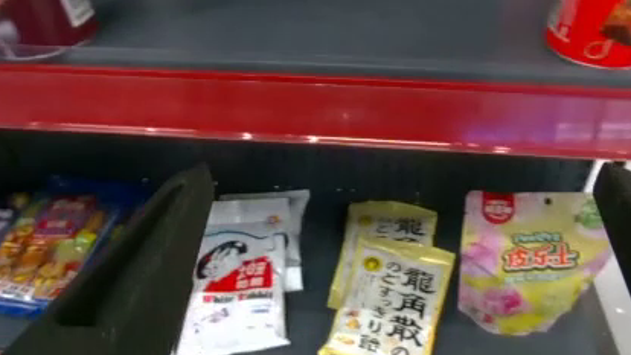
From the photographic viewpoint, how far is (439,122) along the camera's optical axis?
0.913ft

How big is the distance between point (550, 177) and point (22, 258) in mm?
748

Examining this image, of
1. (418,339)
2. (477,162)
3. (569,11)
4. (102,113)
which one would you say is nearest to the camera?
(569,11)

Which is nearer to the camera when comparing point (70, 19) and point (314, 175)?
point (70, 19)

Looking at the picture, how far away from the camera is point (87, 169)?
33.26 inches

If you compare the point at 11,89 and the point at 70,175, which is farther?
the point at 70,175

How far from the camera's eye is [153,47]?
0.319 m

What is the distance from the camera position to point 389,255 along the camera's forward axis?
67.9 centimetres

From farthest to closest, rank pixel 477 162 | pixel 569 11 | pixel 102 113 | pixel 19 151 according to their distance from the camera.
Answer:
pixel 19 151 > pixel 477 162 > pixel 102 113 > pixel 569 11

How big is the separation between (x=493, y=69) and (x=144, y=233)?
22.7 centimetres

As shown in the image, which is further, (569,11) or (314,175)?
(314,175)

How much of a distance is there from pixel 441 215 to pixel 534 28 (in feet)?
1.560

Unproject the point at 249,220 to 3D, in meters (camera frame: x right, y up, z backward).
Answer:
(-0.087, -0.060, -0.704)

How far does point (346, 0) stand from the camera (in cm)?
36.7

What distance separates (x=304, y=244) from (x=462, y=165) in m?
0.254

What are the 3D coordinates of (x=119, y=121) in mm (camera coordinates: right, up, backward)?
(-115, 33, -318)

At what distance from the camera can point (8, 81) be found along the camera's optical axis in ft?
1.061

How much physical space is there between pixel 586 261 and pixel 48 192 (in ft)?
2.524

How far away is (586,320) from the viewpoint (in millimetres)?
606

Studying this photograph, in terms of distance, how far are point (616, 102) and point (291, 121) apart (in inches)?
7.02

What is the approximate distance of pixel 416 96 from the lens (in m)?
0.276

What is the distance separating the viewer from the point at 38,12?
309mm

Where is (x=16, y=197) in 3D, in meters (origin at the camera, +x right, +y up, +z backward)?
(-0.470, -0.033, -0.851)
